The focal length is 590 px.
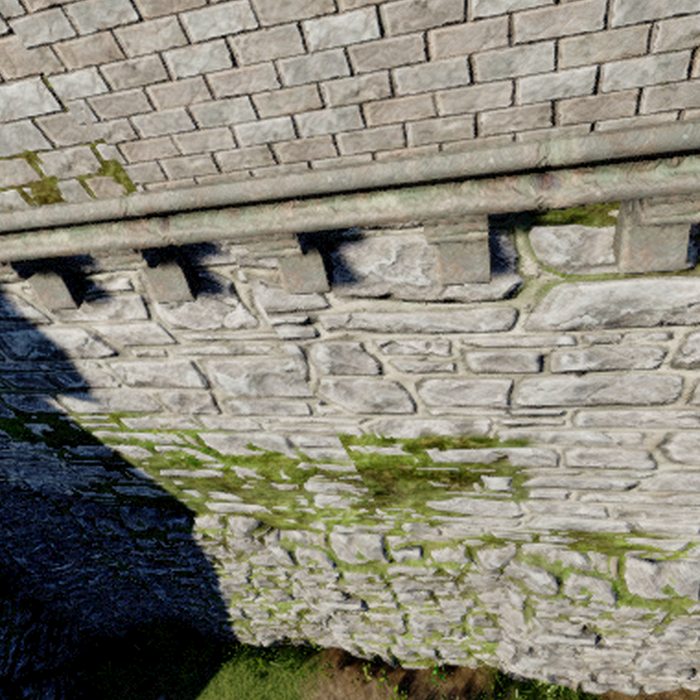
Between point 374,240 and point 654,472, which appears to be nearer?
point 374,240

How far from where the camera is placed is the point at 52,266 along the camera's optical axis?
4.02 meters

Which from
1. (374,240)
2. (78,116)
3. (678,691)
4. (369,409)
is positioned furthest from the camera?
(678,691)

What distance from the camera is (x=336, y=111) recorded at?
2.26m

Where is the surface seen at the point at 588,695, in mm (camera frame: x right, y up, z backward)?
(4346, -6311, -12751)

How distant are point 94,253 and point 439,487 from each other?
5.43m

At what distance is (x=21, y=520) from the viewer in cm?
1094

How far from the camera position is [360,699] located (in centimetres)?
1338

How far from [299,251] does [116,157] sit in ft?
3.70

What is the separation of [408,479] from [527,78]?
19.6ft

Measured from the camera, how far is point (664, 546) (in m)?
8.68

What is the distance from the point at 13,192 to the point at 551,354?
386cm

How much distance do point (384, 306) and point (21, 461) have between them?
707 centimetres

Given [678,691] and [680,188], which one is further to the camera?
[678,691]

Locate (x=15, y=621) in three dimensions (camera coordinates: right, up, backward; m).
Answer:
(-7.04, -5.60, -12.53)

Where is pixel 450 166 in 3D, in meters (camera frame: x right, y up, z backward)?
(0.41, 0.77, -2.41)

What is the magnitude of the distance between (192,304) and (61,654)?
12.8m

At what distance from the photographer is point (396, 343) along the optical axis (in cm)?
477

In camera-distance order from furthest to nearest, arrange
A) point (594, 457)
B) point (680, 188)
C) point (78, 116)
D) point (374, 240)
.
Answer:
point (594, 457), point (374, 240), point (680, 188), point (78, 116)

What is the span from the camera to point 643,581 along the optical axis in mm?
9316

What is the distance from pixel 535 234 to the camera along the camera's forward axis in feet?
11.7

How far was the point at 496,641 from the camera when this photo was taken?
12206 mm

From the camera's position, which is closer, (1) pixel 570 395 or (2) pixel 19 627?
(1) pixel 570 395
